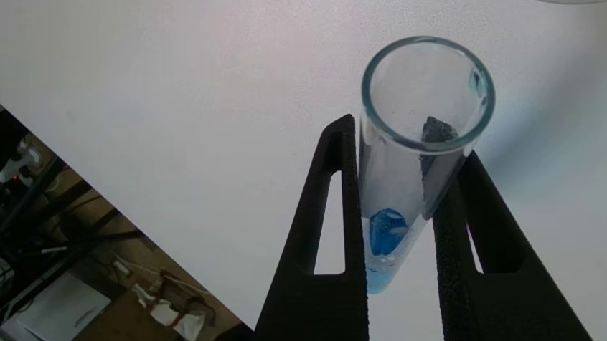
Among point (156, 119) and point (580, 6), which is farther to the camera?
point (156, 119)

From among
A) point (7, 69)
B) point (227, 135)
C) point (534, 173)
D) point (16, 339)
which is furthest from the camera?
point (16, 339)

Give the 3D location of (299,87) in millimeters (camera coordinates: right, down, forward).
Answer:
(-1, -46, 257)

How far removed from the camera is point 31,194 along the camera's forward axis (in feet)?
4.24

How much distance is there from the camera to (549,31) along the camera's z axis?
0.574 ft

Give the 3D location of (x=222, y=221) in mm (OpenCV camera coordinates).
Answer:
(-61, 39, 369)

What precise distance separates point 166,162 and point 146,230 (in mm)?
101

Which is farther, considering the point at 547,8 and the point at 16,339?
the point at 16,339

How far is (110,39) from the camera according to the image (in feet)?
1.02

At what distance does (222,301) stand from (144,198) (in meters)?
0.12

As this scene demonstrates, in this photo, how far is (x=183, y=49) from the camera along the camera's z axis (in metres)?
0.28

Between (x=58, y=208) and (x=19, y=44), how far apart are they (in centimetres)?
109.1

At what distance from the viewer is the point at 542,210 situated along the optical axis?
22.3cm

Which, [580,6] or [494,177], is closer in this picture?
[580,6]

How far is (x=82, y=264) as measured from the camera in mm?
2613

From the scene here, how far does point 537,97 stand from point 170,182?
10.88 inches

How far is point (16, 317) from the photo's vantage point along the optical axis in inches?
94.28

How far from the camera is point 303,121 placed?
27.0 cm

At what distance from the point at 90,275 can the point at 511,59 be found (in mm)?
2769

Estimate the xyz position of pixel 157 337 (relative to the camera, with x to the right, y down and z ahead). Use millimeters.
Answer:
(-695, 808, 2362)

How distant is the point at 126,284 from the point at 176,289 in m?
0.41

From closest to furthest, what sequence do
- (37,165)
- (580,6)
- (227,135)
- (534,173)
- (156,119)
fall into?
(580,6) < (534,173) < (227,135) < (156,119) < (37,165)

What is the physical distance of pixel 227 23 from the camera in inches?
10.13
